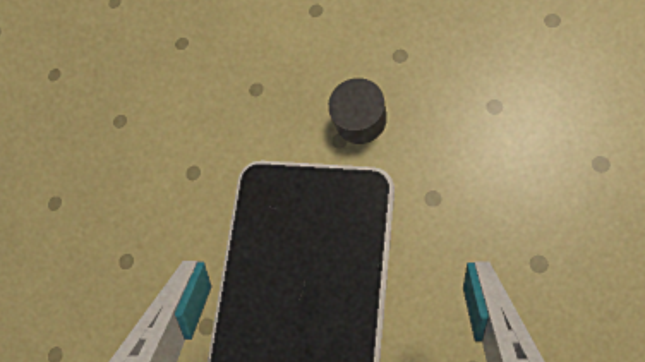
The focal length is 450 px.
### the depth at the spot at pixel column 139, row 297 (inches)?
8.3 in

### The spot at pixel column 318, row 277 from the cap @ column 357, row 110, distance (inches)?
2.9 in

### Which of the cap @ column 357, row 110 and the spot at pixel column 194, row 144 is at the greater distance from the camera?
the spot at pixel column 194, row 144

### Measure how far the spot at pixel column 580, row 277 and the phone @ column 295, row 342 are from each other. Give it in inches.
4.7 in

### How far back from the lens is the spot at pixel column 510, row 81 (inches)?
8.0 in

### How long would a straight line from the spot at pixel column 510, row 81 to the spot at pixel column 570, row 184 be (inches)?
2.2 in

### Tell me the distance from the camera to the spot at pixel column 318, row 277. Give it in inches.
7.4 in

